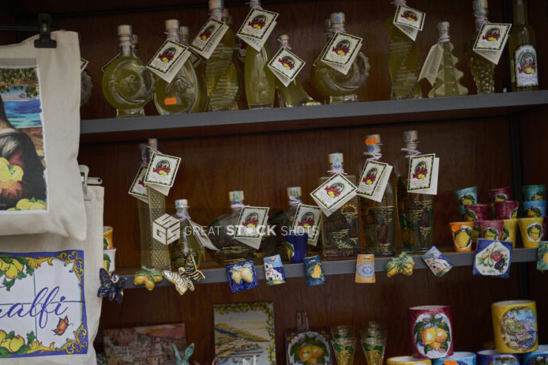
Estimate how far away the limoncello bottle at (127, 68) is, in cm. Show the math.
Endpoints: (123, 24), (130, 116)
Actual span: about 24.9 cm
Span in pixels = sqrt((130 - 123)^2 + (116 - 24)^2) = 92 px
Focal length: about 700 px
Distance from the camera = focal length * actual span / span in pixels = 700 * 24.9 / 92 = 189.5 cm
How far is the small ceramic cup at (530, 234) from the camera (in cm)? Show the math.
Endpoints: (531, 217), (531, 248)
Actual span: about 8.0 cm
Span in pixels = 248 - 217 = 31 px
Distance from the camera = focal length * actual span / span in pixels = 700 * 8.0 / 31 = 180.6 cm
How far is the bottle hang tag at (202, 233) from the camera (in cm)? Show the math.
Endpoints: (190, 219), (211, 250)
Actual span: about 10.0 cm
Span in pixels = sqrt((211 - 190)^2 + (250 - 219)^2) = 37 px
Distance from the camera = focal length * actual span / span in pixels = 700 * 10.0 / 37 = 189.2 cm
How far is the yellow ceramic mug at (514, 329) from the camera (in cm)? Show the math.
Endpoints: (514, 300), (514, 353)
Actual span: about 14.0 cm
Span in pixels = 353 - 300 = 53 px
Distance from the camera = focal length * actual span / span in pixels = 700 * 14.0 / 53 = 184.9 cm
